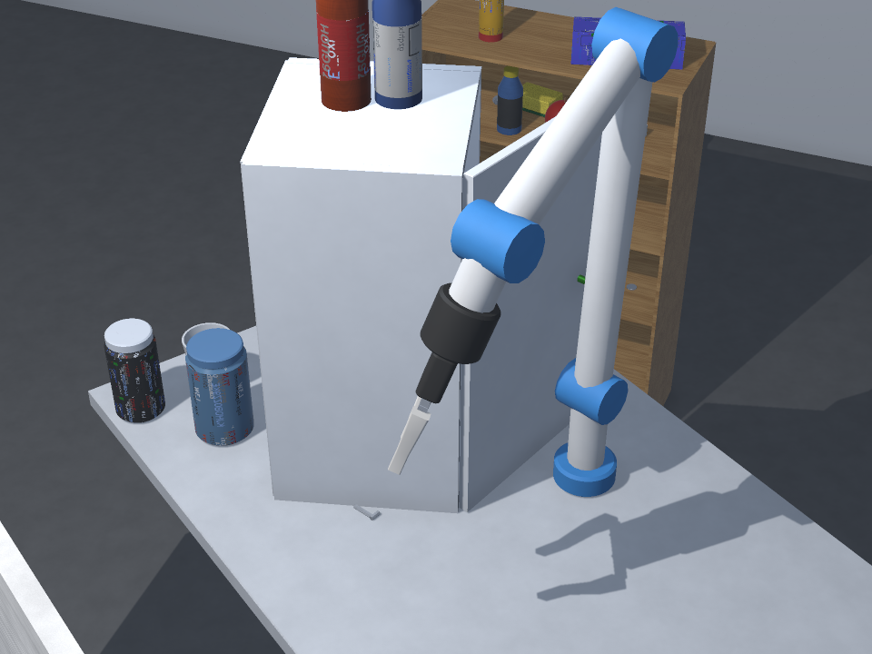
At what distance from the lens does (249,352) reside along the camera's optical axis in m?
2.076

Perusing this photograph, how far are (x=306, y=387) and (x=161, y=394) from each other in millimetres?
337

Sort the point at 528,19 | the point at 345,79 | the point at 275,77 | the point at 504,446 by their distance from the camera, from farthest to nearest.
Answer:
the point at 275,77 > the point at 528,19 > the point at 504,446 > the point at 345,79

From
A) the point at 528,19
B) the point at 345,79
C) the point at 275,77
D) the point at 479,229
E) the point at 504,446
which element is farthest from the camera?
the point at 275,77

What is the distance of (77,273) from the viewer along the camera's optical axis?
370.5cm

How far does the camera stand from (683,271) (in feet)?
10.033

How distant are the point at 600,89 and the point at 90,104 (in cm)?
337.8

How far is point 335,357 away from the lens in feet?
5.455

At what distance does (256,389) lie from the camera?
2.006 m

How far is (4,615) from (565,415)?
99.1 centimetres

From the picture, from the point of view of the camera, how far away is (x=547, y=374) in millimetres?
1822

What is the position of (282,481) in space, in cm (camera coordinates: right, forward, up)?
(-20.2, 179.6, -20.4)

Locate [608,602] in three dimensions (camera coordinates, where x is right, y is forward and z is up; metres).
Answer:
(0.211, 1.671, -0.337)

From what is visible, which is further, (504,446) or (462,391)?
(504,446)

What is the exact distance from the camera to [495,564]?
5.651 feet

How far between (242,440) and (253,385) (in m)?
0.124

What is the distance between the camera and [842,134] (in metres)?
4.156

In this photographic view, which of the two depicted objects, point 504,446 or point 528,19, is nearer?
point 504,446

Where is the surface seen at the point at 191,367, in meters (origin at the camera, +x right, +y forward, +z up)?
(-0.328, 1.833, -0.054)

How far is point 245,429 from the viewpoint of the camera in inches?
74.87

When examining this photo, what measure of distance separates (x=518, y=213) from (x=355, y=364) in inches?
15.46

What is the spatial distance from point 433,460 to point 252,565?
264mm

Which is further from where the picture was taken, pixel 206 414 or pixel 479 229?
pixel 206 414
